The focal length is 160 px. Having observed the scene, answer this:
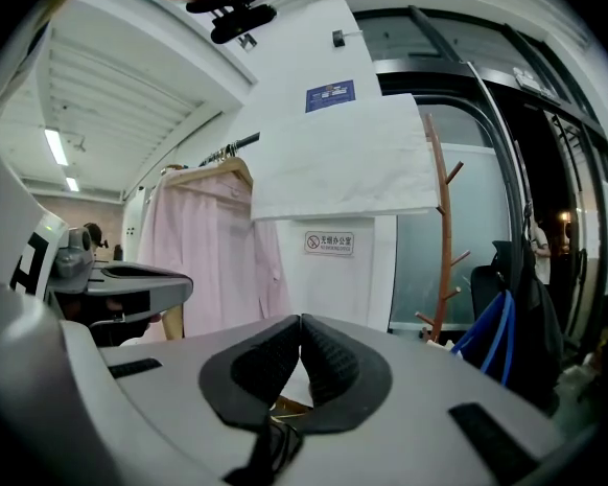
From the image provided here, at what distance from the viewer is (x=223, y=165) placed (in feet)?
1.374

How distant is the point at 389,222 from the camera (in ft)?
2.082

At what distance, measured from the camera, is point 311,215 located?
339mm

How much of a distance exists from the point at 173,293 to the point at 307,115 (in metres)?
0.447

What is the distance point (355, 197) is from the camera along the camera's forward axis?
0.292m

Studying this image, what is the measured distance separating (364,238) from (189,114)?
2307mm

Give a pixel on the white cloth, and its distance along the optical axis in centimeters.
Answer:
(344, 166), 29.7 centimeters

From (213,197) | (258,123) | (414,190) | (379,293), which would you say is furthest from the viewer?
(258,123)

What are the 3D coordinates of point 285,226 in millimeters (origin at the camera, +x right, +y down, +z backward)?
(-101, -93, -869)

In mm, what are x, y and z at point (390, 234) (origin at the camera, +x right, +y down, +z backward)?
(371, -34, -634)

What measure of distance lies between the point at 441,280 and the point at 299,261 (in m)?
0.638

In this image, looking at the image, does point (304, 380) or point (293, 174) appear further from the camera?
point (304, 380)

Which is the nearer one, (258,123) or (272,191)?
(272,191)

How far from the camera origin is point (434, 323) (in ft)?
1.464

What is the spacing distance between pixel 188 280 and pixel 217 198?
13.48 inches

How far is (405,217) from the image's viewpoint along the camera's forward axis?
918 millimetres

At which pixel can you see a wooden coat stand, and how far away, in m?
(446,229), 0.434 m

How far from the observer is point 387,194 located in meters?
0.269

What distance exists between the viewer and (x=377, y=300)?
2.148 feet
